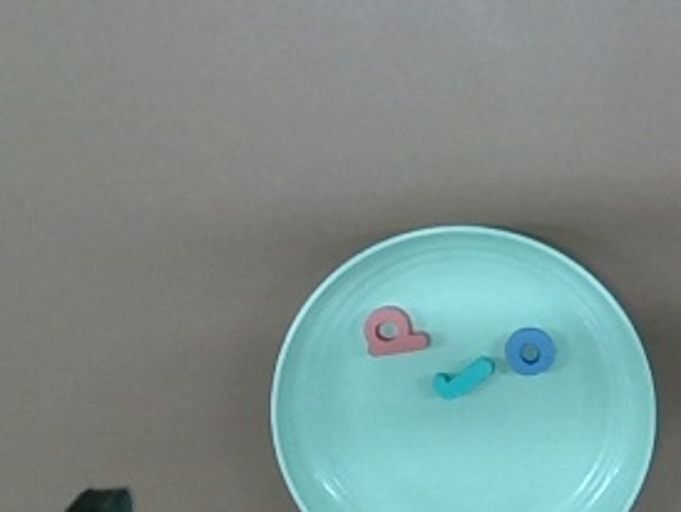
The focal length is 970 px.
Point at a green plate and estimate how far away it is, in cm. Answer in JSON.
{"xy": [483, 493], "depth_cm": 51.9}
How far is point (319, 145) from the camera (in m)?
0.513
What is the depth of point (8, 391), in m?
0.532
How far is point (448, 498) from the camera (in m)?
0.520
